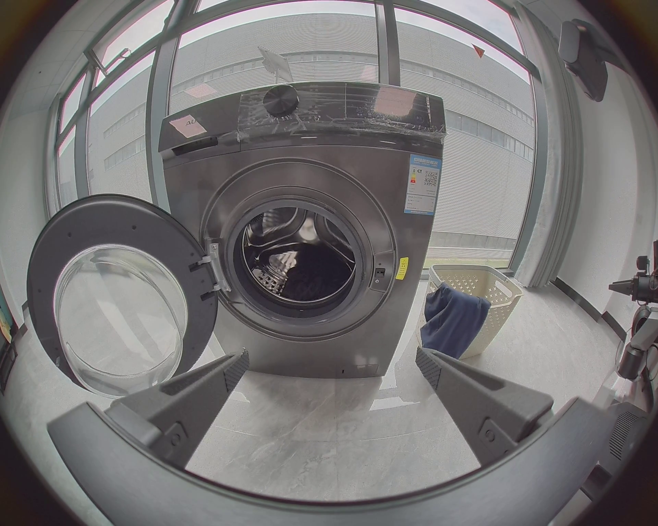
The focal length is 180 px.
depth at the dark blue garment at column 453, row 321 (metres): 0.47
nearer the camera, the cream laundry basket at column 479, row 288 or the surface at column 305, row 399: surface at column 305, row 399
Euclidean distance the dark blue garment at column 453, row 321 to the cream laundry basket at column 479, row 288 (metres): 0.43
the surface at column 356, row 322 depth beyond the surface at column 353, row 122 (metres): 0.21
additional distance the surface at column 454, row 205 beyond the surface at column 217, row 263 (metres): 0.68
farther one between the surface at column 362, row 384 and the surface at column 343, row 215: surface at column 362, row 384
